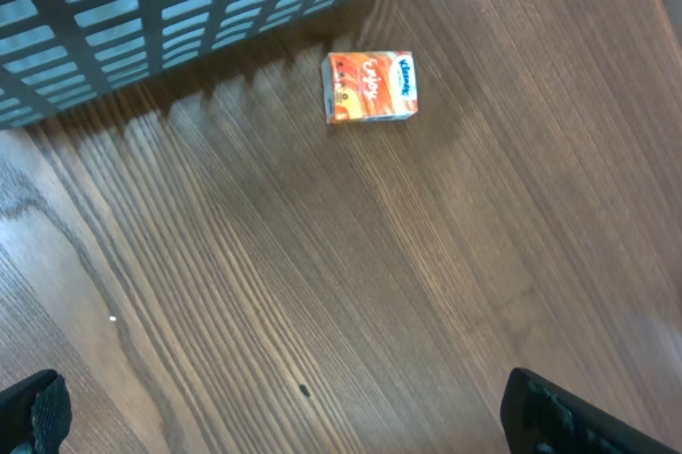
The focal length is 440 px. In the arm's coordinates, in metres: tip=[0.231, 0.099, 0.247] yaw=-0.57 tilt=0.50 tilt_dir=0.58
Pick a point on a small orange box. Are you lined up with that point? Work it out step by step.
Small orange box: at (370, 78)
Going straight down, the gripper lands at: (212, 280)
Error right in the picture: about 0.120 m
Error up in the picture: about 0.163 m
Picture right, in the arm's axes = (cos(yaw), sin(yaw)) = (cos(-0.57), sin(-0.57)) = (0.842, -0.540)
Picture up, in the arm's axes = (-sin(yaw), cos(yaw)) = (0.540, 0.842)
Move = error right * picture right + error up * picture up = 0.120 * (0.842, -0.540) + 0.163 * (0.540, 0.842) = (0.189, 0.072) m
Target = tip + move = (0.231, 0.099) + (0.189, 0.072) = (0.420, 0.171) m
Length of the move = sqrt(0.189^2 + 0.072^2) = 0.202 m
Lined up (within 0.02 m)? 0.202 >= 0.02, so no
